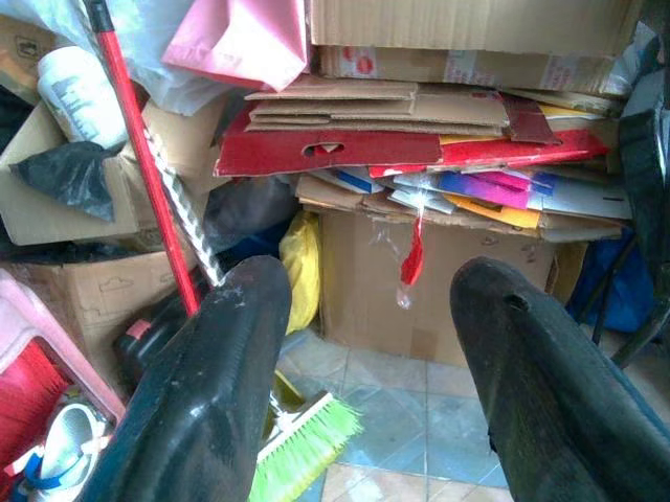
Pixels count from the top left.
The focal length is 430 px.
- farther from camera (the point at (165, 328) vs the point at (522, 174)): the point at (165, 328)
- the point at (595, 138) depth from viewpoint: 543 mm
- nearer item, the point at (314, 341) vs the point at (106, 323): the point at (106, 323)
- estimated depth of the point at (543, 418): 63 mm
